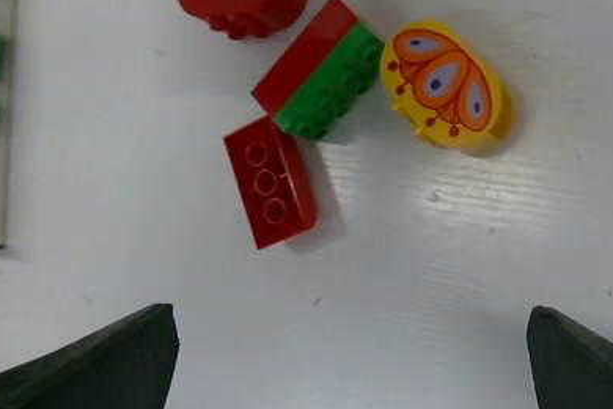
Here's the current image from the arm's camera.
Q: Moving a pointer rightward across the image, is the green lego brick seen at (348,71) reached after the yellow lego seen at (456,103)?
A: no
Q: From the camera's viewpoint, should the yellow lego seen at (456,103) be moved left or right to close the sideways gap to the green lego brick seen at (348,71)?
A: left
